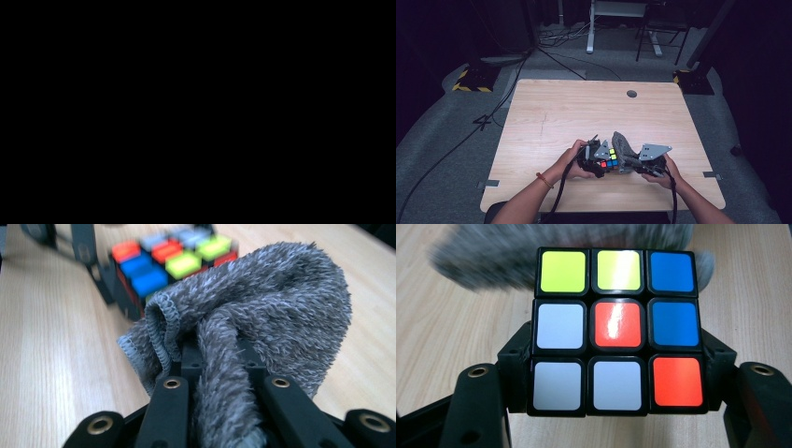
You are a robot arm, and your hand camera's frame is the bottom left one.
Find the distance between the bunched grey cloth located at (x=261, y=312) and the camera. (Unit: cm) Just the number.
9
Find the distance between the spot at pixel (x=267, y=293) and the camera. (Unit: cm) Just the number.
9
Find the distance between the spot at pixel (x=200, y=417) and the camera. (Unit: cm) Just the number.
7
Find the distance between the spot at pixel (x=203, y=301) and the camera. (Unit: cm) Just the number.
8
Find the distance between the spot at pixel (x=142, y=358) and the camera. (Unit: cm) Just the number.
9
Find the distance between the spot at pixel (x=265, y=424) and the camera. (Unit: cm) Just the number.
6
